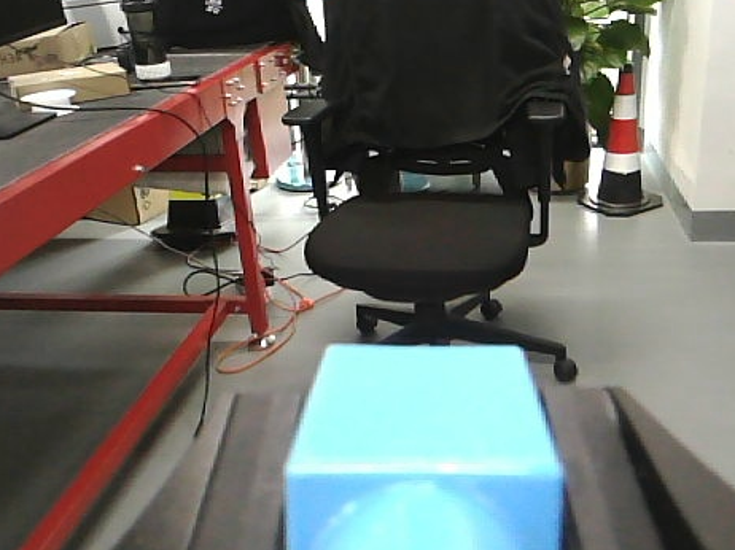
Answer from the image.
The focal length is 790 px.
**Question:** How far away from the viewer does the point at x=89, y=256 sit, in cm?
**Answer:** ~285 cm

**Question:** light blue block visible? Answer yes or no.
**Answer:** yes

